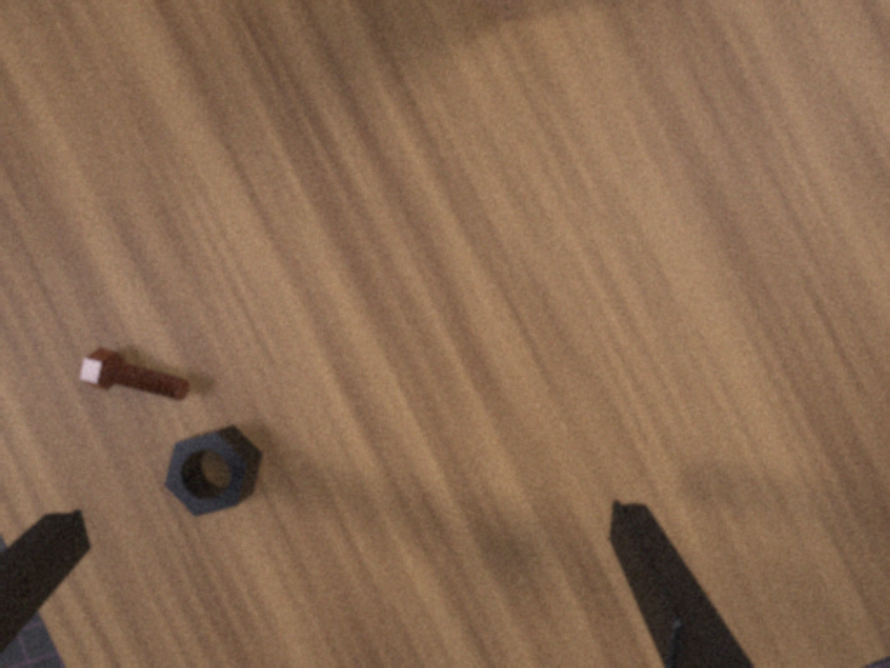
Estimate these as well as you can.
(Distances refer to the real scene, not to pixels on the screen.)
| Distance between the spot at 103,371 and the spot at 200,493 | 40 mm |
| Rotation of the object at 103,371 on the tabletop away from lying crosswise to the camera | 14 degrees |
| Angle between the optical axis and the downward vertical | 4 degrees |
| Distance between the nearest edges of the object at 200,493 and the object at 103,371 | 10 mm |
